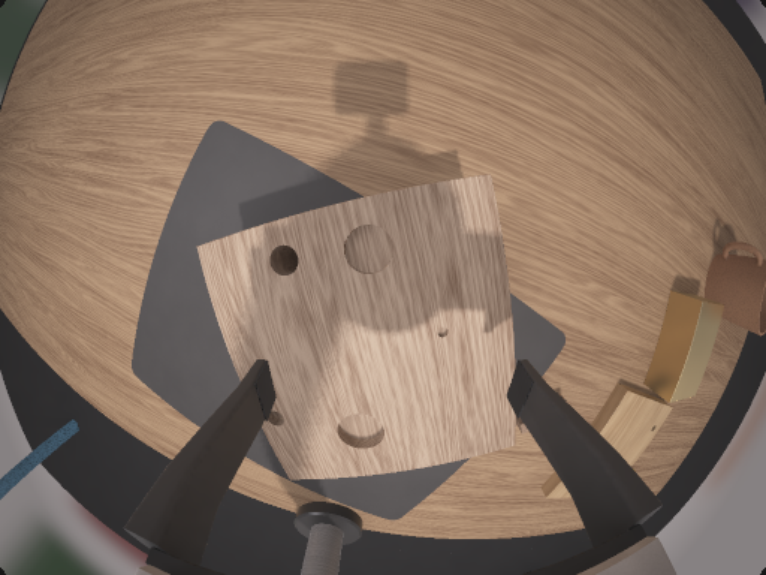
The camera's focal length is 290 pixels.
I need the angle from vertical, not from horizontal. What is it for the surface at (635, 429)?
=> 90°
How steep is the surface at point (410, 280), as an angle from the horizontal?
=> 0°
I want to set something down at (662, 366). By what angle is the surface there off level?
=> 90°
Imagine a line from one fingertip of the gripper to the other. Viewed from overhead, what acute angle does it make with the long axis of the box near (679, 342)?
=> 87°
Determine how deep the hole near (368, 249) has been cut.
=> 0.5 cm
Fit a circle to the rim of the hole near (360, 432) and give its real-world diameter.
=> 3.2 cm
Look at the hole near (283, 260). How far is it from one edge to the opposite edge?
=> 1.7 cm
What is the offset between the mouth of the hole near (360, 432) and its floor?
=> 1.0 cm
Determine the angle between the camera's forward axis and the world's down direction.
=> 12°
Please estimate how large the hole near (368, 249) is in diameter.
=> 2.6 cm
